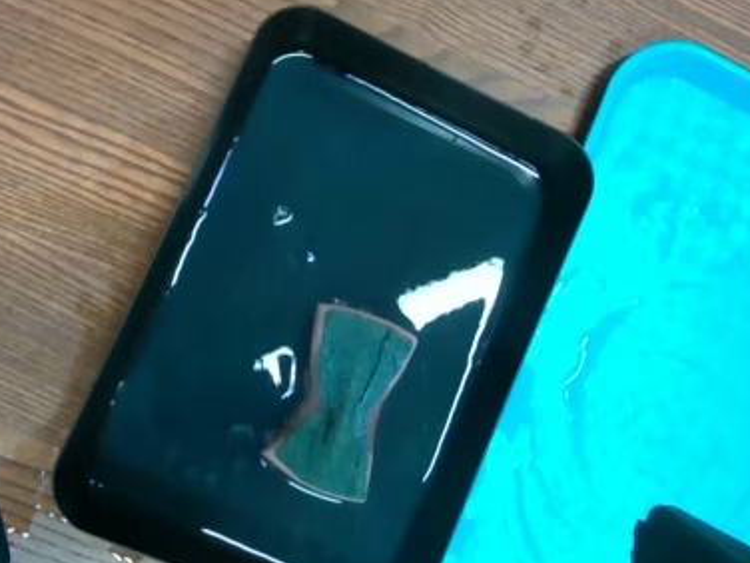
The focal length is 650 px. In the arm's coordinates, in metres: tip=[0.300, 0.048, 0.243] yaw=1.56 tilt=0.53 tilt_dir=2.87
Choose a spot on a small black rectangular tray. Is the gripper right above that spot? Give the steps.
Small black rectangular tray: pixel (276, 444)
Spot straight below the gripper: (249, 392)
Offset right in the image ≈ 0.013 m
Offset up in the image ≈ -0.025 m
Image right, in the arm's axes = (cos(yaw), sin(yaw)) = (cos(1.56), sin(1.56)) = (0.011, 1.000)
Image up, in the arm's axes = (-sin(yaw), cos(yaw)) = (-1.000, 0.011)
Move = offset right × image right + offset up × image up = 0.013 × (0.011, 1.000) + (-0.025) × (-1.000, 0.011) = (0.025, 0.013) m
Target = tip + move = (0.300, 0.048) + (0.025, 0.013) = (0.325, 0.061) m
Distance to move = √(0.025² + 0.013²) = 0.028 m
Lined up (within 0.02 m)? 0.028 ≥ 0.02, so no
